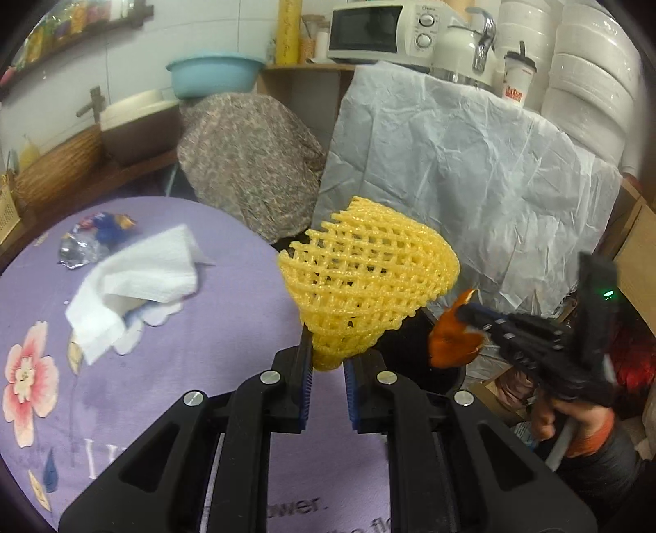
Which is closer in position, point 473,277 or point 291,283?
point 291,283

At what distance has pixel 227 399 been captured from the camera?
7.4 cm

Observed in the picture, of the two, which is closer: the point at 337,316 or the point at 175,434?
the point at 175,434

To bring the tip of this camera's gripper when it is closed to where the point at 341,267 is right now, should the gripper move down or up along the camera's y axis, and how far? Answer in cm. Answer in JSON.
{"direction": "up", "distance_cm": 3.4}

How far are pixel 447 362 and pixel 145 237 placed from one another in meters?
0.384

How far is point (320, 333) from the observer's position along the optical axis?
0.317 ft

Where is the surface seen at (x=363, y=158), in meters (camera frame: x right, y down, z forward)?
(0.099, -0.298, 0.643)

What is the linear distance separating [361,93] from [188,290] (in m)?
0.659

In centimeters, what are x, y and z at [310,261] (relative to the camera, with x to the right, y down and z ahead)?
(-0.6, -0.2, 9.8)

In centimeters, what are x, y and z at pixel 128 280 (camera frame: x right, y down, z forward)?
(-17.0, 1.1, 16.6)

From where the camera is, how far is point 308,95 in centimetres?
98.6

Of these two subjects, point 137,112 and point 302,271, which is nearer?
point 302,271

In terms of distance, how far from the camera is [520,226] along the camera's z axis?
39.9 centimetres

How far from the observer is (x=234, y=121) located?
0.602m

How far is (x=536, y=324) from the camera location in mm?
171

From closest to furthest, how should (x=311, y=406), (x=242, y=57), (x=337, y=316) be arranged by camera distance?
1. (x=337, y=316)
2. (x=311, y=406)
3. (x=242, y=57)

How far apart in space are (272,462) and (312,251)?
14.0 centimetres

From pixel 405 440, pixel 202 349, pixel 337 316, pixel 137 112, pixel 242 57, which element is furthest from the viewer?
pixel 242 57

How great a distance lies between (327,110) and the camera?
947 millimetres

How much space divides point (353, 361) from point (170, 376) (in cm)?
15.7

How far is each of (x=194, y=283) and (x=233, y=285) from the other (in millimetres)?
39

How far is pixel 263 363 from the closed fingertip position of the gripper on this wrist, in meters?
0.079

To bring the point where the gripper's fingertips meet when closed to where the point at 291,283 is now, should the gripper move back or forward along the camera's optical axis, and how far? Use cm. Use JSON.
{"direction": "back", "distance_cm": 3.1}

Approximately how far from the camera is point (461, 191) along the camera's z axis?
48.5 cm

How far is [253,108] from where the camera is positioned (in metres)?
0.619

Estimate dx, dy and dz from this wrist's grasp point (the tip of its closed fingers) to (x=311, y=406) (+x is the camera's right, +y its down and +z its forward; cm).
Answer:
(-1.1, 6.3, 2.7)

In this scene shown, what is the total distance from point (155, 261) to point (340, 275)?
0.160 metres
